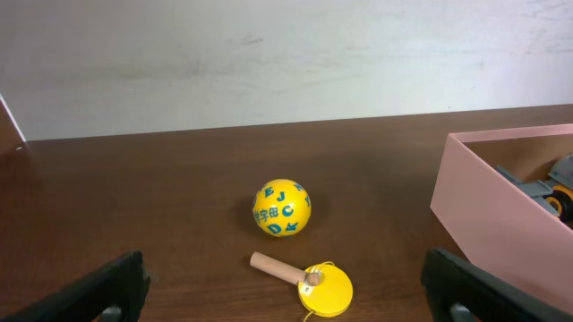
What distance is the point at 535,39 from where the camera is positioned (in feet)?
1.853

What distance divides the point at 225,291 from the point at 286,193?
112mm

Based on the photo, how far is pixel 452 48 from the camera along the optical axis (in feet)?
1.864

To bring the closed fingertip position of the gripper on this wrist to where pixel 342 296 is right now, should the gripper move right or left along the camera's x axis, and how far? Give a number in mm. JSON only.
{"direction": "right", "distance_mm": 50}

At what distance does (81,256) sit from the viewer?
0.327 meters

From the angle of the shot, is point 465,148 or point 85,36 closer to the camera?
point 465,148

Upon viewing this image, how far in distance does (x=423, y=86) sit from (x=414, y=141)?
0.156m

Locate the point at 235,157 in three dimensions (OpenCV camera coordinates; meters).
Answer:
(-0.091, -0.006, 0.507)

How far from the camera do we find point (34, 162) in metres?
0.537

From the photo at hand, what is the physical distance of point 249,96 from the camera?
1.967 ft

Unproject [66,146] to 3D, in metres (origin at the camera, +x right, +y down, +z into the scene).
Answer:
(-0.450, -0.031, 0.588)

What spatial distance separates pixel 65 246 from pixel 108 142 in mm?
306

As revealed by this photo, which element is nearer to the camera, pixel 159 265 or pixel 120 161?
pixel 159 265

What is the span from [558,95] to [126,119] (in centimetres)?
93.3

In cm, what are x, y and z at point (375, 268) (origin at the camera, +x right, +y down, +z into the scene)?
(8.9, 10.8, 29.2)

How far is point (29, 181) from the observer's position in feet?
1.564

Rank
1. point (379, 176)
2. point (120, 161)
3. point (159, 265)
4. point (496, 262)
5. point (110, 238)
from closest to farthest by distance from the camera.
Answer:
point (496, 262), point (159, 265), point (110, 238), point (379, 176), point (120, 161)

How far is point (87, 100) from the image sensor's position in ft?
1.934

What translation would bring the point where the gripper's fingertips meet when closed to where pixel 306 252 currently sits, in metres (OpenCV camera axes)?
(0.022, 0.065, 0.220)

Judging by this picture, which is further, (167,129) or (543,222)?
(167,129)

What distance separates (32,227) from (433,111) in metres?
0.731

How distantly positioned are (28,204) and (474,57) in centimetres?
81.8

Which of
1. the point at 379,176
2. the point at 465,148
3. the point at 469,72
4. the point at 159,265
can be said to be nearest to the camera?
the point at 465,148

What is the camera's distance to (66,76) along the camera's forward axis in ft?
1.853

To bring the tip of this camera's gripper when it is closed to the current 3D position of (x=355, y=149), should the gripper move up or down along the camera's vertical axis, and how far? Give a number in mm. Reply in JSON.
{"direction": "up", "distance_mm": 54}

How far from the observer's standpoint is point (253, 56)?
0.562 m

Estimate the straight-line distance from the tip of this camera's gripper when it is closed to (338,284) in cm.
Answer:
19.5
